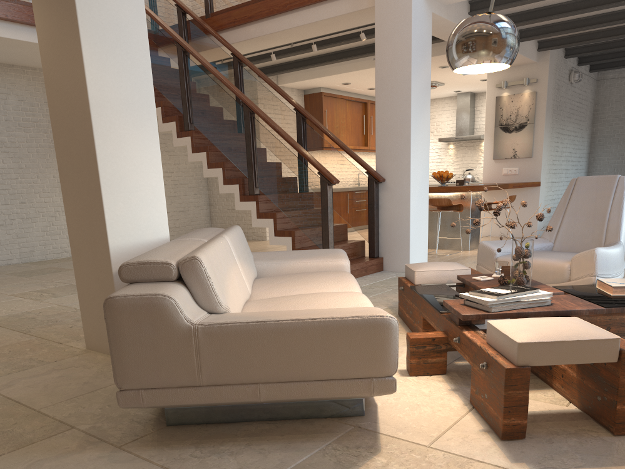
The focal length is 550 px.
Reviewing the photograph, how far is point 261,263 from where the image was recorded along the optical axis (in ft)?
13.0

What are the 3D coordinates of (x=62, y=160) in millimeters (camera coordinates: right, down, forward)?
(-1519, -437, 3469)

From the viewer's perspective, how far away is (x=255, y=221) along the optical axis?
20.7 feet

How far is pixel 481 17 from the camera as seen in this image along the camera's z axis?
2548 mm

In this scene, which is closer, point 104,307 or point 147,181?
point 104,307

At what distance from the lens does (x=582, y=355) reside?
2042mm

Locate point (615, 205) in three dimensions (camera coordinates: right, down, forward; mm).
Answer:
(2326, -213, 4284)

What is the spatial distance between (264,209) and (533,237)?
211 inches

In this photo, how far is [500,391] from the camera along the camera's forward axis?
6.82ft

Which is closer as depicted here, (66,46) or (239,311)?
(239,311)

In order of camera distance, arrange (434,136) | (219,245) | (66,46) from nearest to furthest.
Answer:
(219,245)
(66,46)
(434,136)

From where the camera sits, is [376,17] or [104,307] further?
[376,17]

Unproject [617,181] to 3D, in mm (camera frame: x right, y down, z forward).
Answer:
(2362, -400, 4358)

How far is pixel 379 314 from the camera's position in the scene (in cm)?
208

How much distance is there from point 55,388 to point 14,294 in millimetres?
3457

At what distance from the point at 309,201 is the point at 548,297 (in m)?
3.43

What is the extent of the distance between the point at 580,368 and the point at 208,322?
1625mm

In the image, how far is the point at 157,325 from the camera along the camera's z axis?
2.03 meters

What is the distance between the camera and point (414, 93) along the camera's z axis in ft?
20.2

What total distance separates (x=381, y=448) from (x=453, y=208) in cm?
626

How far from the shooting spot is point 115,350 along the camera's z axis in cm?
204

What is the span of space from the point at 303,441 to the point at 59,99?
8.25ft

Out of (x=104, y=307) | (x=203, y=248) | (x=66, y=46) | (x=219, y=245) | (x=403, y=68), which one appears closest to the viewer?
(x=104, y=307)
